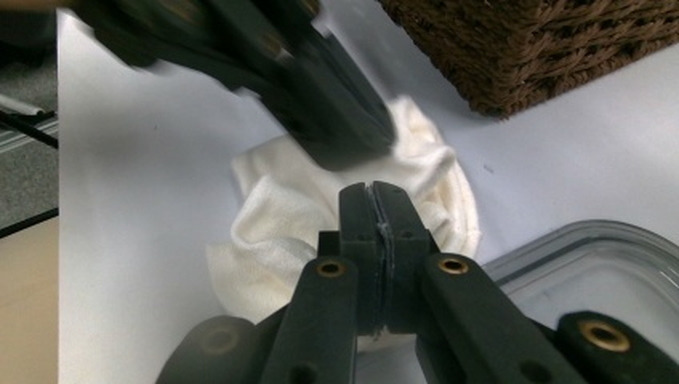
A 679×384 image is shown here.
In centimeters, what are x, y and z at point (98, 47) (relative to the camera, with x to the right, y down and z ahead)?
(-14.6, -8.8, 20.9)

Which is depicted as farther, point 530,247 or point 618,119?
point 618,119

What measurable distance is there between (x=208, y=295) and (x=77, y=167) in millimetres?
98

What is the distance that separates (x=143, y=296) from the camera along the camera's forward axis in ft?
0.42

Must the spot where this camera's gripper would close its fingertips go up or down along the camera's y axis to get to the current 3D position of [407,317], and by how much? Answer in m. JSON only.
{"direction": "down", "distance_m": 0.017}

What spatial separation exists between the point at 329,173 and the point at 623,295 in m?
0.10

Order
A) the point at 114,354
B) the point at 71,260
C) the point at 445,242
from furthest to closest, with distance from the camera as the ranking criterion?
the point at 71,260
the point at 114,354
the point at 445,242

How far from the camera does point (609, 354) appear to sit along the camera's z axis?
0.140 feet

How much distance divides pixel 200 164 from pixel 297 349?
13.3cm

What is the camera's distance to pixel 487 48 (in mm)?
134

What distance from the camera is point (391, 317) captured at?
67mm

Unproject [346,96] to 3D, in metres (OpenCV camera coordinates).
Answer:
(0.002, -0.029, 0.106)

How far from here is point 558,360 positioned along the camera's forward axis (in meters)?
0.04

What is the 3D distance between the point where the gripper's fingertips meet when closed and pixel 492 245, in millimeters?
51

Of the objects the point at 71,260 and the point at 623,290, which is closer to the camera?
the point at 623,290

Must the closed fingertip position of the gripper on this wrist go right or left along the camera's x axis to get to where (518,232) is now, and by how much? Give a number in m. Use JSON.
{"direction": "right", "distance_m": 0.057}

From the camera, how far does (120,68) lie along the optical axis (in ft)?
0.65

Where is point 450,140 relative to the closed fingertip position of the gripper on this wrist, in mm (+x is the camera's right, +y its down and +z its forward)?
(40, -29, 40)

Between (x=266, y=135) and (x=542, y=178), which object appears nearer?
(x=542, y=178)

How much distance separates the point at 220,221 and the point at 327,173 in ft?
0.19

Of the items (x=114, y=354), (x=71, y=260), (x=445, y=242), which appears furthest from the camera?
(x=71, y=260)

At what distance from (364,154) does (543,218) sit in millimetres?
77

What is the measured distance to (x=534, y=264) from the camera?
11.9 cm

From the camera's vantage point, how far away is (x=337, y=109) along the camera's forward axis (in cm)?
10.4

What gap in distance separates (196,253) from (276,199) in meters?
0.05

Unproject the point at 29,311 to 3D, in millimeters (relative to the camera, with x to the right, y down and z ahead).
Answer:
(-202, 79, 226)

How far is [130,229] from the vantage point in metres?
0.14
